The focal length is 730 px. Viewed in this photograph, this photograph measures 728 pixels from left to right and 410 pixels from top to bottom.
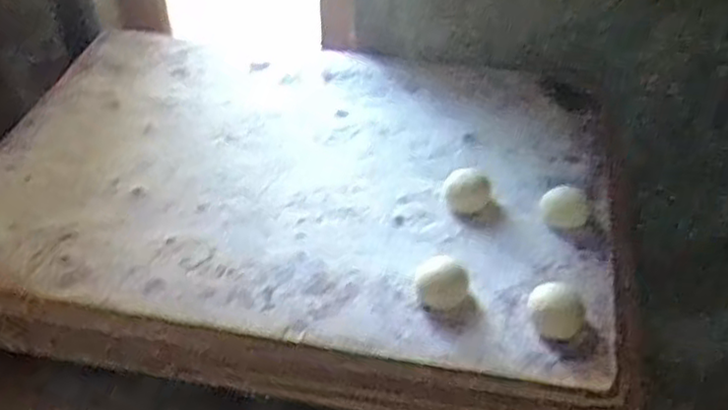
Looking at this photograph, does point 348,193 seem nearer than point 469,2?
Yes

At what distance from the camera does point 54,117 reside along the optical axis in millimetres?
789

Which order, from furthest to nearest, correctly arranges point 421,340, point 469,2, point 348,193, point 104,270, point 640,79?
point 640,79, point 469,2, point 348,193, point 104,270, point 421,340

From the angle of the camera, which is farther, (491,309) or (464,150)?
(464,150)

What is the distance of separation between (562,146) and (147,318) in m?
0.431

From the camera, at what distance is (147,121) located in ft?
2.595

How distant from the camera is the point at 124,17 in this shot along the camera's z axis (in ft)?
3.251

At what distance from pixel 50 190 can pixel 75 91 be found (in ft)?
0.575

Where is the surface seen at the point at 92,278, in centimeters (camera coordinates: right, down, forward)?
(-22.9, 6.2, 61.7)

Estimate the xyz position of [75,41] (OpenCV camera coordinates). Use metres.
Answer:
(-0.406, -0.229, 1.026)

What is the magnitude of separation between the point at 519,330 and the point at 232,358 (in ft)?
0.746

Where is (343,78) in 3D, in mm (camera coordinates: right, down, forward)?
(-24, -147, 847)

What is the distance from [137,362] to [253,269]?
122mm

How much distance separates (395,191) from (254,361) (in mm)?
210

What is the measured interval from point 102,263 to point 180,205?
93mm

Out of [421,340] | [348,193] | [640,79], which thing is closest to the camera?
[421,340]

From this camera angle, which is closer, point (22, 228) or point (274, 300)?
point (274, 300)

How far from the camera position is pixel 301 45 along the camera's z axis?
91.9 cm

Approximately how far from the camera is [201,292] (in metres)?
0.600

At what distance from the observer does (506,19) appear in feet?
2.710

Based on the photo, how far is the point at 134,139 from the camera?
30.09 inches

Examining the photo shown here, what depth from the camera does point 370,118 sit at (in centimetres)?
76.9

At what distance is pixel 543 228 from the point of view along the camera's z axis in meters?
0.651
